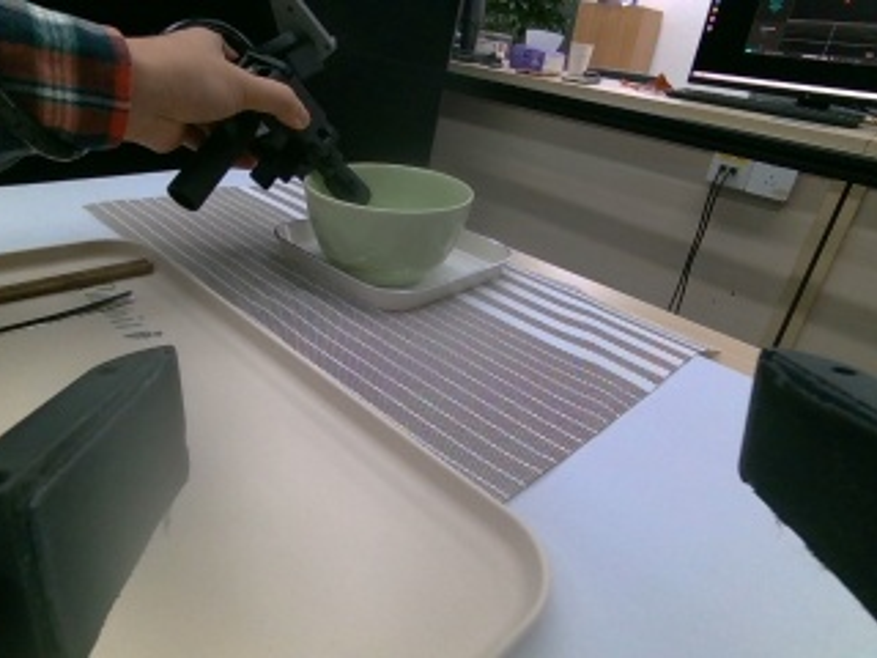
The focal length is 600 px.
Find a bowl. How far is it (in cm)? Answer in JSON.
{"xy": [387, 239], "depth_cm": 40.5}
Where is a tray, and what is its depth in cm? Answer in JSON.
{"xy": [472, 267], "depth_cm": 48.2}
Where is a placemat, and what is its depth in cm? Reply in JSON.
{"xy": [505, 368], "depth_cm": 35.2}
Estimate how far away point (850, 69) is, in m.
1.456
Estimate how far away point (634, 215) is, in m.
1.514
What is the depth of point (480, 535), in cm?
23.1
